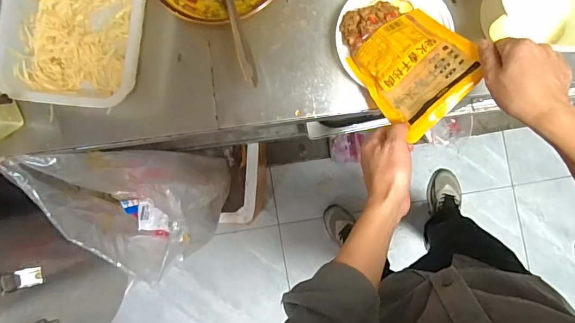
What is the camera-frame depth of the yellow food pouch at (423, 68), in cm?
53.8
